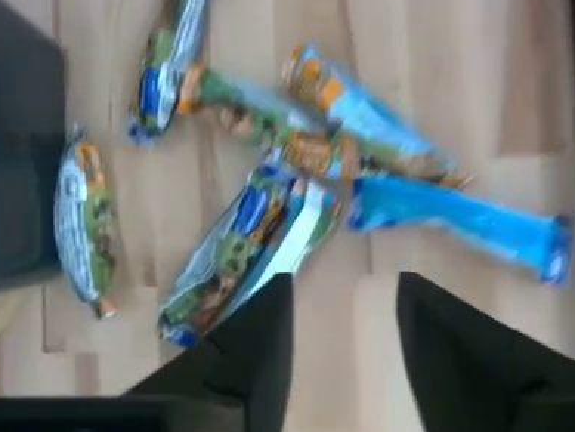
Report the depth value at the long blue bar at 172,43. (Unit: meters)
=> about 0.311 meters
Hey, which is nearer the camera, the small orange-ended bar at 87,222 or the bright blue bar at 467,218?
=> the bright blue bar
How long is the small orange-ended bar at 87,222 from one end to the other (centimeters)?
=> about 11.3 centimeters
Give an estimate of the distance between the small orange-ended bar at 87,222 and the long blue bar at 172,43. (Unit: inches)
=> about 5.1 inches
